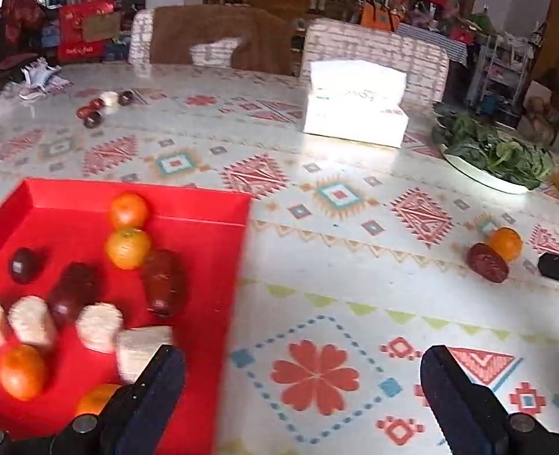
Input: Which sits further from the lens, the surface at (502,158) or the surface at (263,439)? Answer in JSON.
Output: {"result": "surface at (502,158)"}
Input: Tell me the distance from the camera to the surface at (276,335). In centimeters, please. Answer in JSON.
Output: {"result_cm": 23.1}
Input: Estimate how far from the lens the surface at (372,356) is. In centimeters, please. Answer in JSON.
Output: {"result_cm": 22.3}
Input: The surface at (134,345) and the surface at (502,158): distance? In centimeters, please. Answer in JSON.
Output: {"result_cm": 49.9}
